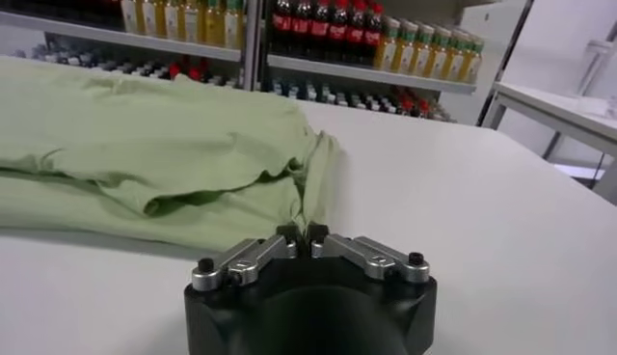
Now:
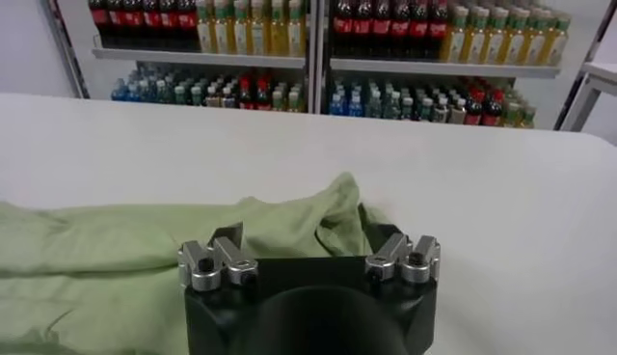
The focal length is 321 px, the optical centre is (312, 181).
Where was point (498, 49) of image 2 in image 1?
[425, 63]
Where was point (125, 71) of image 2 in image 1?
[30, 44]
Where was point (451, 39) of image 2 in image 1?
[384, 48]
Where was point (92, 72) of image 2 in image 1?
out of view
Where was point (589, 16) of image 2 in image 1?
[497, 43]
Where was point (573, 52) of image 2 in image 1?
[485, 73]
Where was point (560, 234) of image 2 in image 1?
[469, 206]
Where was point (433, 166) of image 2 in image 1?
[355, 144]
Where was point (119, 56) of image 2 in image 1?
[21, 23]
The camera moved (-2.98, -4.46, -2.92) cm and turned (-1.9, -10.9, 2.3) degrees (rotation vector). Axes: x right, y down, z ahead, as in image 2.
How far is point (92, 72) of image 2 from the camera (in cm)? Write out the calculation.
Same point in image 1: out of view, so can't triangulate
Depth ≈ 141.9 cm
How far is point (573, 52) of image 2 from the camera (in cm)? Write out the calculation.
Same point in image 1: (485, 73)
Lens distortion: small
Corrected for the turn = (485, 73) rotated by (1.9, 10.9, -2.3) degrees = (571, 36)
Disparity in y = 36 − 52 = -16 px
Pixels from centre = 36 − 181 = -145 px
Depth = (focal length × move down − pixels from centre × move ahead) / disparity = (321 × (-4.46) − (-145) × (-2.92)) / (-16) = (-1431.66 − 423.4) / (-16) = -1855.06 / (-16) = 115.9 cm
